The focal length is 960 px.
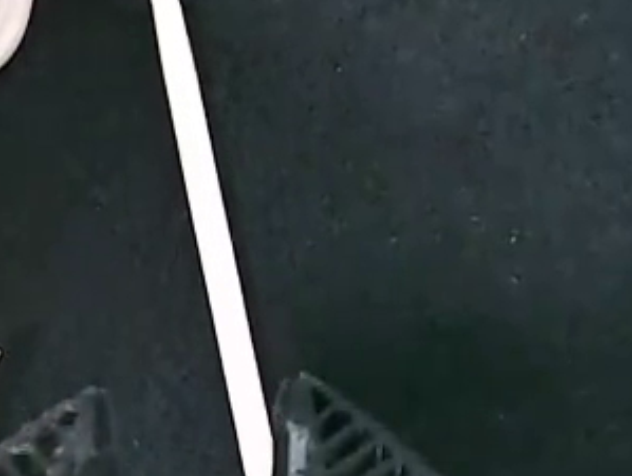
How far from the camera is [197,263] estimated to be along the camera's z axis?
0.170 m

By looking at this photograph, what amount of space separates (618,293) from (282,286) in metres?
0.058

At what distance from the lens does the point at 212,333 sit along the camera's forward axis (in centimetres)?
16.8

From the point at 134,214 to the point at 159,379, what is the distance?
3.0cm

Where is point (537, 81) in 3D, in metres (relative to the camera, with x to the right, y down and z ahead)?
(0.039, -0.028, 0.181)

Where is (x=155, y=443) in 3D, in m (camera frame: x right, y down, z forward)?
(-0.028, 0.036, 0.164)

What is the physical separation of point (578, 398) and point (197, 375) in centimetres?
6.6

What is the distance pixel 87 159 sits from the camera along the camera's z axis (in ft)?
0.564

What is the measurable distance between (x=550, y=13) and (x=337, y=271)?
0.061m

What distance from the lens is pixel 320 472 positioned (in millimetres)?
116

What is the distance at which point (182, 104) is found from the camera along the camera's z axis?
0.174 m

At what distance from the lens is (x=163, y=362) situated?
166 millimetres

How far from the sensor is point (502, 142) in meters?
0.179

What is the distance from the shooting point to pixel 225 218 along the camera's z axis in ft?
0.561

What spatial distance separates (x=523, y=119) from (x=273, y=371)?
0.063 metres

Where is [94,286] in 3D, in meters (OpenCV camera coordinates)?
(-0.039, 0.009, 0.168)

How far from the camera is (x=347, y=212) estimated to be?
0.571 ft

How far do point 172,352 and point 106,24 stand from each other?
6.2 centimetres
